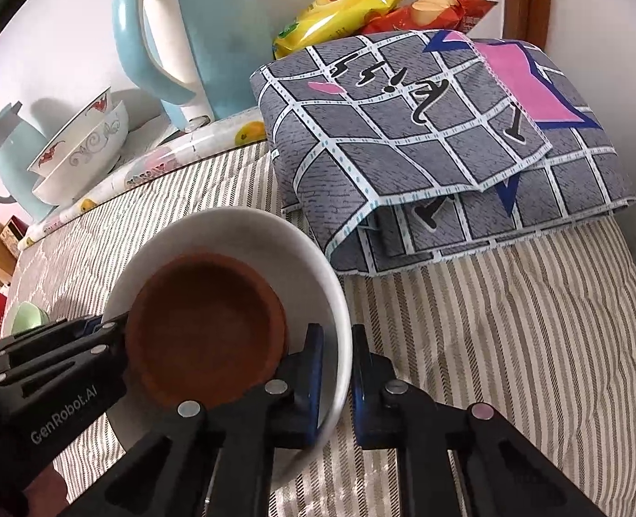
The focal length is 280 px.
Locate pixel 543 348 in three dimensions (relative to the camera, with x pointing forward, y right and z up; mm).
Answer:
(111, 124, -50)

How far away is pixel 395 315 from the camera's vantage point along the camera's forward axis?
0.142m

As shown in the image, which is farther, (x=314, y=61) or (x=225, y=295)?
(x=314, y=61)

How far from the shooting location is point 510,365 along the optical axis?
114 millimetres

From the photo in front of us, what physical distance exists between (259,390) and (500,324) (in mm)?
126

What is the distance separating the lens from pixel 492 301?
0.435 ft

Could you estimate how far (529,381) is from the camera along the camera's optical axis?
0.106m

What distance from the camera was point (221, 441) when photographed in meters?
0.063

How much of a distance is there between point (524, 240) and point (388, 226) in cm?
9.2

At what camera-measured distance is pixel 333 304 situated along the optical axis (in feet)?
0.305

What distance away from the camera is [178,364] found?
0.355ft

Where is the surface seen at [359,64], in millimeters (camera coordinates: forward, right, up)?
(163, 27, 138)

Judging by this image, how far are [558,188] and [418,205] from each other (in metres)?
0.106

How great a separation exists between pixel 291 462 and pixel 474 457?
0.053 metres

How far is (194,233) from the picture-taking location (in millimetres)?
127

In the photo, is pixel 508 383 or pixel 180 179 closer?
pixel 508 383

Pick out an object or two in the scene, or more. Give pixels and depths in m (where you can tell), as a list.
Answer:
- folded grey checked cloth [421, 133]: 0.149 m
- white bowl [239, 229]: 0.125 m
- blue kettle [184, 38]
- brown dish [207, 329]: 0.119 m

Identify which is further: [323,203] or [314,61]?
[314,61]
